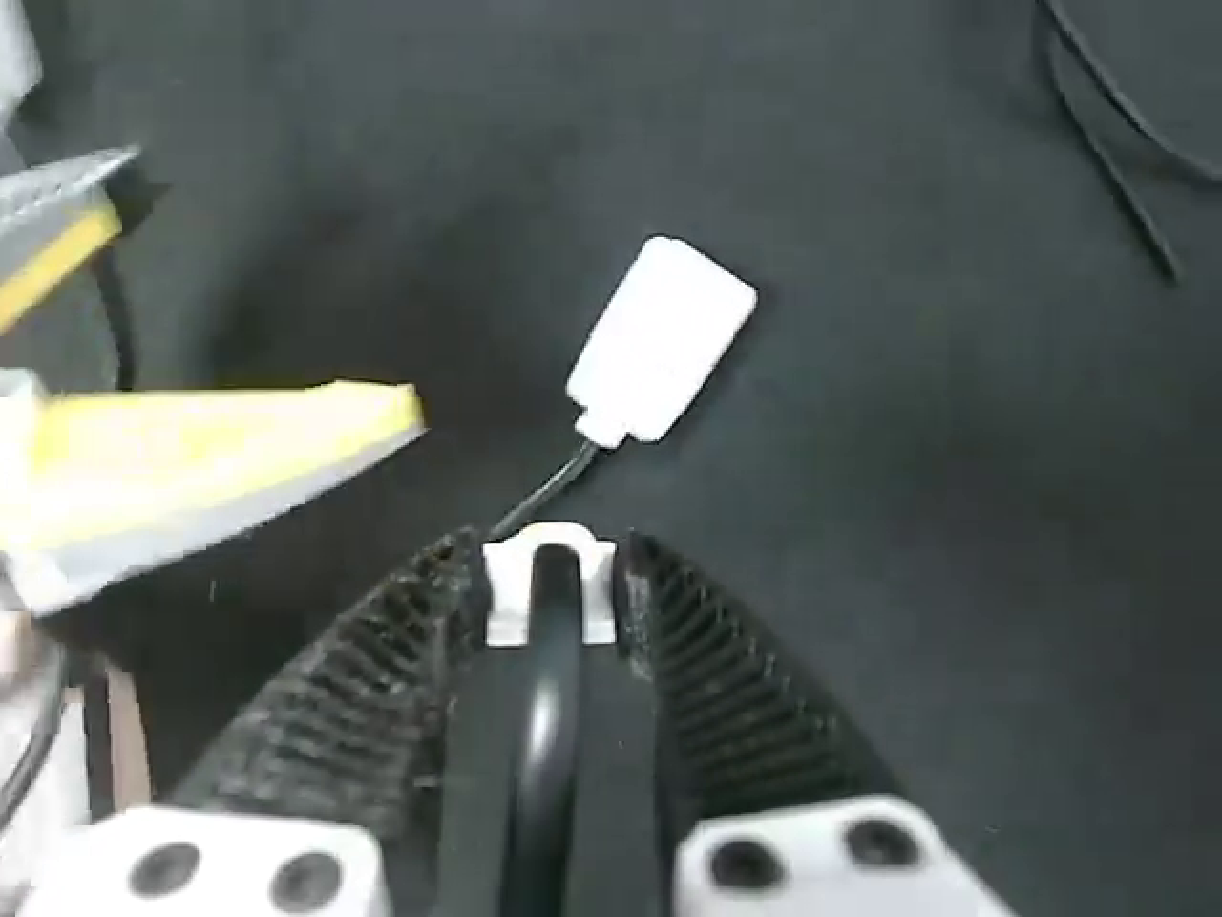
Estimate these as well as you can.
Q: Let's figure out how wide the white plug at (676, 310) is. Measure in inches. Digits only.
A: 1.3
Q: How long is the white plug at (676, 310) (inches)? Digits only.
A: 2.3
